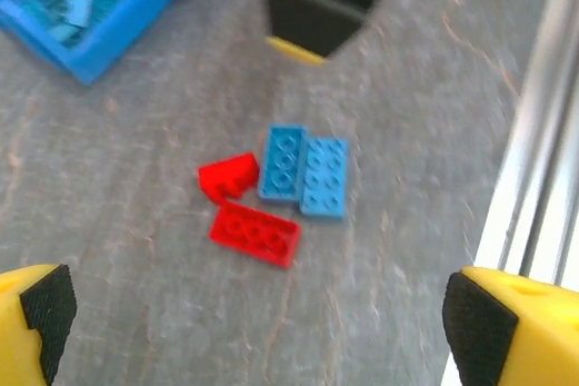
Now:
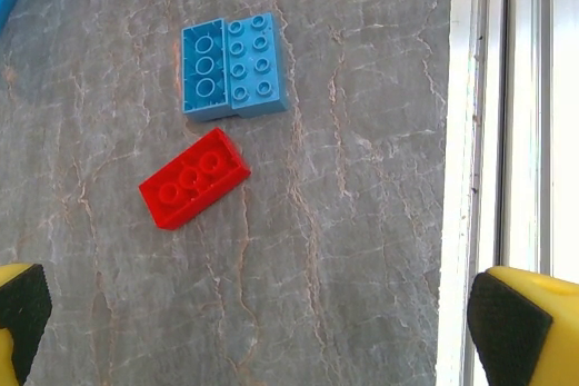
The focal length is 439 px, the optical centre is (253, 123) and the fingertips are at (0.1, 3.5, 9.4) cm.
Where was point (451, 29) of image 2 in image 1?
[493, 204]
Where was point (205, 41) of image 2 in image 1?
[288, 142]
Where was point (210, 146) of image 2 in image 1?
[273, 228]
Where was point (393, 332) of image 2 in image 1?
out of view
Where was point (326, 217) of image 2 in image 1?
[353, 325]
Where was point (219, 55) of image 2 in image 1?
[298, 157]
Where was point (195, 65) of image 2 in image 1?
[276, 158]
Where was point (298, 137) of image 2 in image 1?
[347, 250]
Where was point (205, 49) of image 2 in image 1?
[287, 148]
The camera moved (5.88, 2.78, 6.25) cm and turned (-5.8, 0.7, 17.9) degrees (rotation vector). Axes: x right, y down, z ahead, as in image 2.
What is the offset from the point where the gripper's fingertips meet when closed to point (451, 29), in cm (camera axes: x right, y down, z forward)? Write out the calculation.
Same point in image 1: (493, 204)
Lens distortion: small
With the camera's turn undone = (493, 204) rotated by (5.8, -0.7, -17.9) degrees = (491, 84)
Parallax in y = 84 − 29 = 55 px
Pixels from centre = 84 − 123 = -39 px
Depth = (focal length × move down − pixels from centre × move ahead) / parallax = (439 × 2.78 − (-39) × 6.25) / 55 = (1220.42 − (-243.75)) / 55 = 1464.17 / 55 = 26.6 cm
Right of the camera ≈ 12.1 cm
Down from the camera ≈ -5.7 cm
Offset = (right, down, depth) − fingertips = (12.1, -5.7, 26.6) − (0.1, 3.5, 9.4) = (12.0, -9.2, 17.2) cm
If I closed now, would that point be between the fingertips? no
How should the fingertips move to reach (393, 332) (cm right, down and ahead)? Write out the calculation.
Same point in image 1: out of view, so can't triangulate
Estimated depth ≈ 22.3 cm
Right of the camera = (x − centre x) × depth / focal length = (393 − 253) × 22.3 / 439 = 7.1 cm
Down from the camera = (y − centre y) × depth / focal length = (332 − 123) × 22.3 / 439 = 10.6 cm
Offset = (right, down, depth) − fingertips = (7.1, 10.6, 22.3) − (0.1, 3.5, 9.4) = (7.0, 7.1, 12.9) cm
If I closed now, would that point be between the fingertips? no
